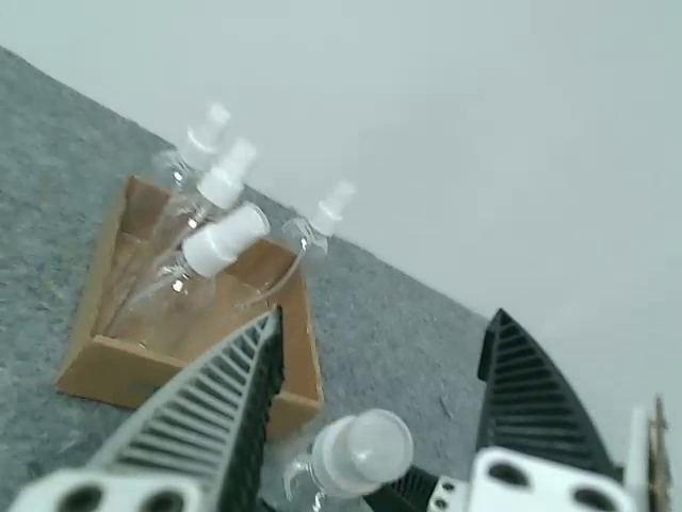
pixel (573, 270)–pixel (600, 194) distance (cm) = 15
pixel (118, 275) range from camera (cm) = 34
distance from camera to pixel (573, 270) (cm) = 75
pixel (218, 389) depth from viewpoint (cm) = 9
